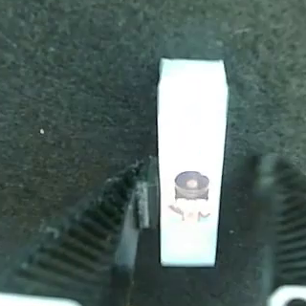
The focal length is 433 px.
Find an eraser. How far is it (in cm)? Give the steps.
Pixel: (192, 163)
Endpoints: (158, 162), (223, 162)
Size in pixels = 223 - 158 = 65 px
Physical size ≈ 1.7 cm
Depth = focal length × physical size / size in pixels = 433 × 1.7 / 65 = 11.3 cm
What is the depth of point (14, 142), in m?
0.134
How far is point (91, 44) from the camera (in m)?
0.116
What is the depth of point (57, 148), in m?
0.134
